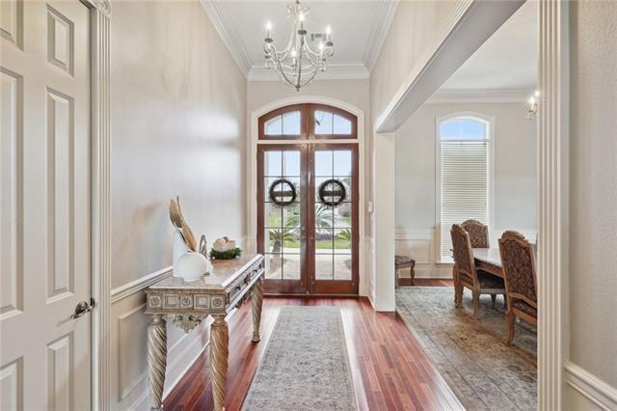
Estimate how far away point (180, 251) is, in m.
2.402
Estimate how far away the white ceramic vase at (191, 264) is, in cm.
227.5
